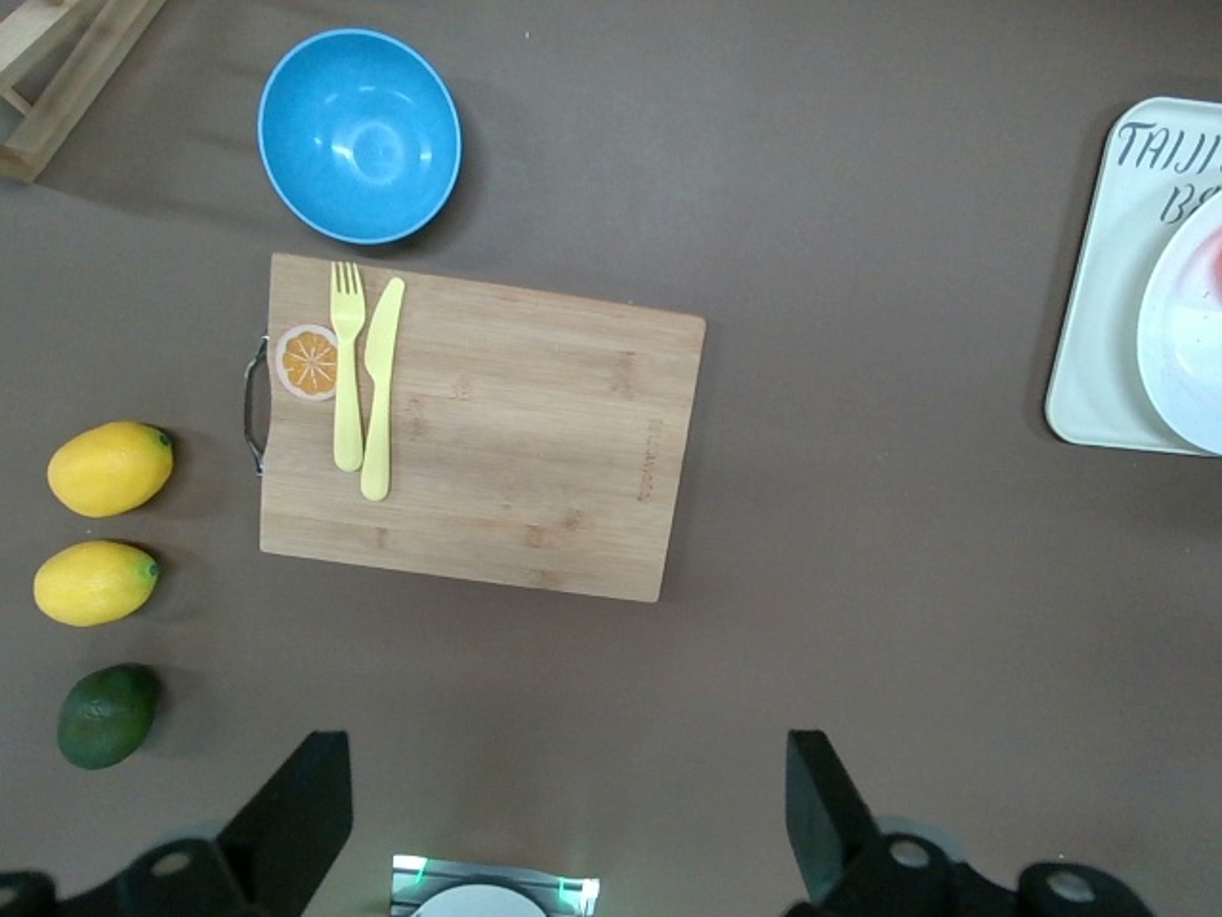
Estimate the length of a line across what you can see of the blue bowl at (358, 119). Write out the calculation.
Real size ≈ 13.4 cm
Edges: (258, 136), (459, 136)
Size in the image = 459 − 258 = 201 px
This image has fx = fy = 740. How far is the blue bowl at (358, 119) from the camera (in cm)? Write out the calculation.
Depth = focal length × real size / size in the image = 740 × 13.4 / 201 = 49.3 cm
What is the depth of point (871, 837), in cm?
11.3
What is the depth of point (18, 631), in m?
0.623
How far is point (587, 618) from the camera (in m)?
0.639
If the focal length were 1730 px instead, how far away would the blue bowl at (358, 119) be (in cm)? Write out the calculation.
Depth = focal length × real size / size in the image = 1730 × 13.4 / 201 = 115.3 cm
